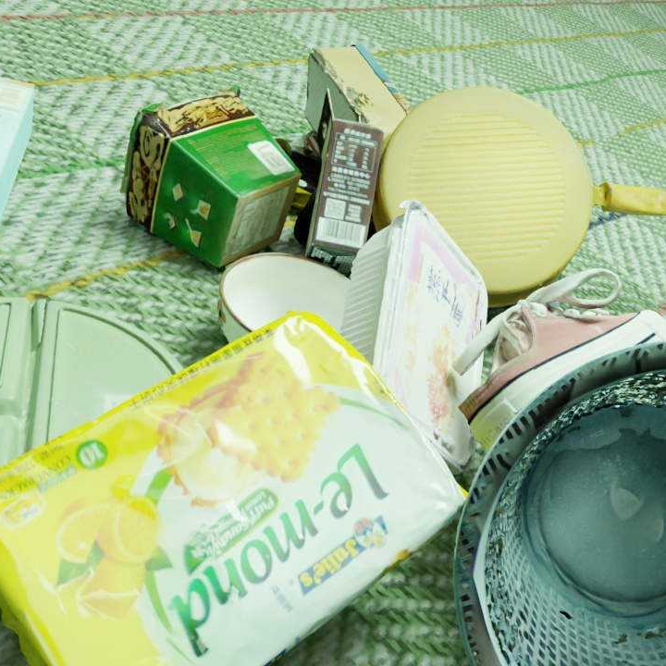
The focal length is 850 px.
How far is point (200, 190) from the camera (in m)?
0.672
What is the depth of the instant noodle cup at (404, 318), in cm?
62.4
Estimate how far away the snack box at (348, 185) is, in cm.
70.3
